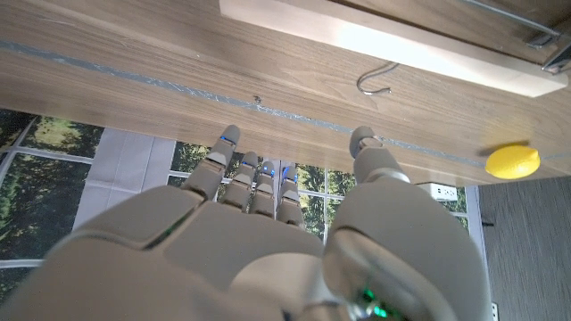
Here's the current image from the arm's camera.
Of the spot at (514, 66) and the spot at (243, 144), the one with the larger depth is the spot at (243, 144).
The spot at (514, 154) appears at a camera distance of thirty-seven centimetres.
From the lens, the spot at (250, 44) is about twenty-one centimetres away.
From where the picture was taken, the spot at (521, 247) is about one hundred thirty-five centimetres away.
Between the spot at (385, 72) and the spot at (521, 247), the distance is one hundred ninety-five centimetres.
The camera is separated from the spot at (385, 72) by twenty-three centimetres.
